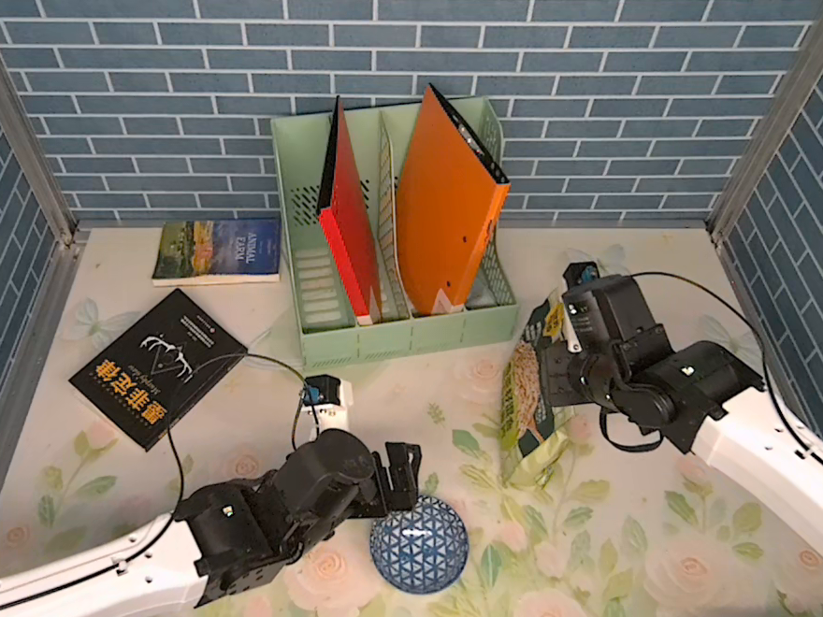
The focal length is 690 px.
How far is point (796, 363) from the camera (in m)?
1.068
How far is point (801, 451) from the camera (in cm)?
49.1
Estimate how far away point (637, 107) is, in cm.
108.6
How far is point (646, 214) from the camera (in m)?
1.262
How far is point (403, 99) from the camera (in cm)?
103.6
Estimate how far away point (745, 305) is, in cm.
119.2
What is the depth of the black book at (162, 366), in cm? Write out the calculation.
True size ≈ 14.8 cm
Endpoints: (126, 330), (197, 401)
Size in pixels = √((197 − 126)² + (401 − 330)²) = 100 px
Depth = focal length × true size ÷ size in pixels = 690 × 14.8 ÷ 100 = 102.1 cm
